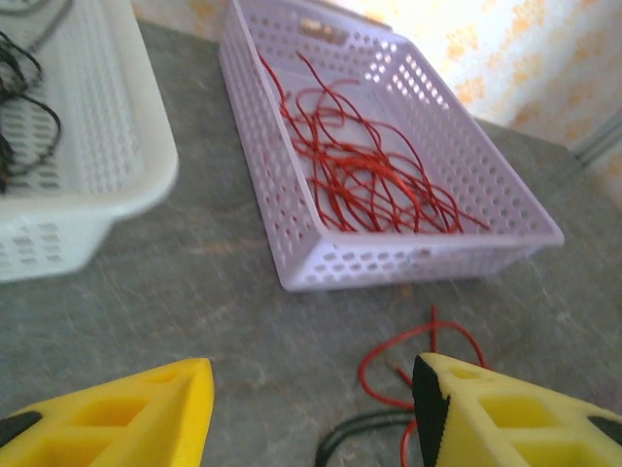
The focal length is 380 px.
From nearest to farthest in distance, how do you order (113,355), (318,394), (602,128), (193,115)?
(113,355)
(318,394)
(193,115)
(602,128)

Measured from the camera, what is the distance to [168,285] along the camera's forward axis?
0.822ft

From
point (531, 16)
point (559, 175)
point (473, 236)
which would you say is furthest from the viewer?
point (559, 175)

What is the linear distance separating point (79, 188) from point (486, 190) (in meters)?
0.369

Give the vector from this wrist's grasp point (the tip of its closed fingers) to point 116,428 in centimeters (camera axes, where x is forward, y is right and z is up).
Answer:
(-3.2, -3.2, 0.3)

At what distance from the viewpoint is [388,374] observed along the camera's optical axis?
0.277 metres

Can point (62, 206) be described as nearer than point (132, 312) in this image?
Yes

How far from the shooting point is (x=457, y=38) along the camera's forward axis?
0.546 m

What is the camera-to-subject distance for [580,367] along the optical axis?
0.368 m

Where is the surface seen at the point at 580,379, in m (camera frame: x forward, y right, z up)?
(0.356, 0.258, -0.137)

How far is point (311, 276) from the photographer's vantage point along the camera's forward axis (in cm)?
26.8

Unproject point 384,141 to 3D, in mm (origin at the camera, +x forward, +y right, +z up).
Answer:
(469, 96, 114)

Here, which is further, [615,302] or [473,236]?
[615,302]

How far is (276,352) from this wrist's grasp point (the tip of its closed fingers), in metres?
0.166

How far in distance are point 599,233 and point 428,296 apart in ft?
1.357

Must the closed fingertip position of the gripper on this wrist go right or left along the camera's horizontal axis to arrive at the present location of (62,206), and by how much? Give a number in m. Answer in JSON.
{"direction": "left", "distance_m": 0.090}

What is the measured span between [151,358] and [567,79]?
75.2 cm

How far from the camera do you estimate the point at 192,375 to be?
0.267ft

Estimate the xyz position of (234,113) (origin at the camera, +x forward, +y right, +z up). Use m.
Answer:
(0.379, -0.071, 0.120)

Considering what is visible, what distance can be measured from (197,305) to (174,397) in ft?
0.606

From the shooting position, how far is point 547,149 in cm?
71.4

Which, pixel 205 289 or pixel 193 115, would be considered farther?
pixel 193 115

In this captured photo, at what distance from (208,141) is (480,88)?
48.8cm

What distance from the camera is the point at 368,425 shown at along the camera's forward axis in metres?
0.246

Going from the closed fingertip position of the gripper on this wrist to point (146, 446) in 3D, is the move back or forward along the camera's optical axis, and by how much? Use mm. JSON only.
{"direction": "back", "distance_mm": 32}

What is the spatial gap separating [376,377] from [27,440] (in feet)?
0.796

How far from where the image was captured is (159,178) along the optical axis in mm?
166
